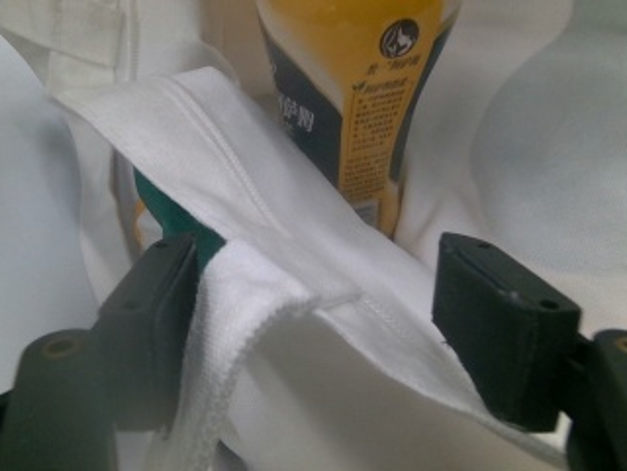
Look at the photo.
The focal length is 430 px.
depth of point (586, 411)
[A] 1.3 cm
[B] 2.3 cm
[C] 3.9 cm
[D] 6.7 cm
D
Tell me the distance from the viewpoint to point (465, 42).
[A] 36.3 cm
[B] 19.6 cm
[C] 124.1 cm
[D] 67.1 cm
B
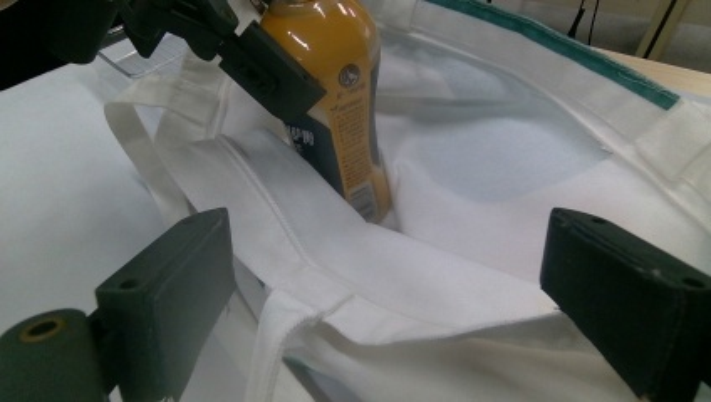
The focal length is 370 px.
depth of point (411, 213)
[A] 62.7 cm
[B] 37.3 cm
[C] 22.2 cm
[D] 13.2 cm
C
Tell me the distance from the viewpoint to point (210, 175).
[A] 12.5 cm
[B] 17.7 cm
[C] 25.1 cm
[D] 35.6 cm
B
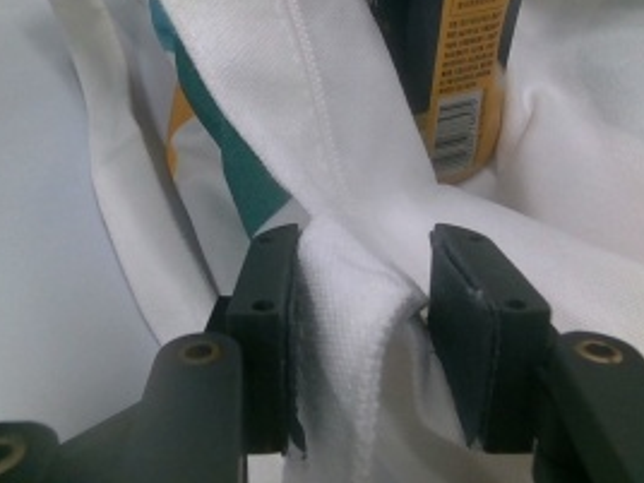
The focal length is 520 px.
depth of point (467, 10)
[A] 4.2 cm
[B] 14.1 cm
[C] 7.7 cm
B
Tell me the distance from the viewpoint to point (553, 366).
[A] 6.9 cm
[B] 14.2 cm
A
